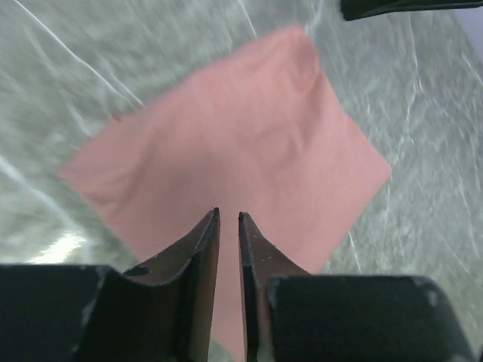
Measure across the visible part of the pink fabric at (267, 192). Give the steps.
True size ≈ 22.2 cm
Endpoints: (170, 92), (328, 256)
Size in pixels = √((328 - 170)² + (256 - 92)²) = 228 px
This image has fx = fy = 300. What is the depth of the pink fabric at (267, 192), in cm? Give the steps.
Depth = focal length × true size / size in pixels = 300 × 22.2 / 228 = 29.2 cm
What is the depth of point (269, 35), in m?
0.29
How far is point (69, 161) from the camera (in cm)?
22.4
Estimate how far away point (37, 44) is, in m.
0.23
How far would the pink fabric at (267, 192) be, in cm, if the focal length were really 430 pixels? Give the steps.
Depth = focal length × true size / size in pixels = 430 × 22.2 / 228 = 41.9 cm
